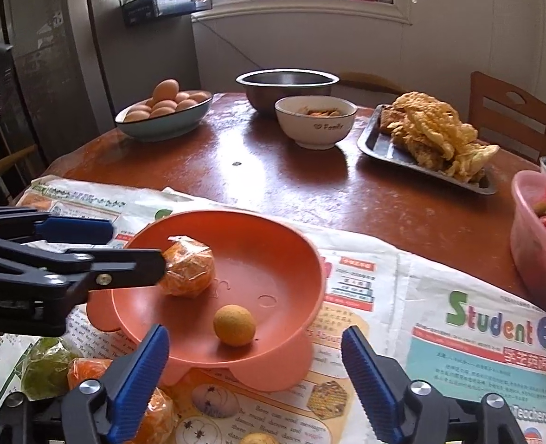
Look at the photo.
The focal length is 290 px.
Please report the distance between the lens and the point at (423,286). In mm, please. Approximately 202 millimetres
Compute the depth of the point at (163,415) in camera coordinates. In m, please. Approximately 0.110 metres
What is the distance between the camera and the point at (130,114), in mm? Approximately 436 millimetres
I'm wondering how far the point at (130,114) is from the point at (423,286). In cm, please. Approximately 50.2 centimetres
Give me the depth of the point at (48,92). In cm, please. Approximately 68.6 centimetres
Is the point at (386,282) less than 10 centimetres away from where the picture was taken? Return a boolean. False
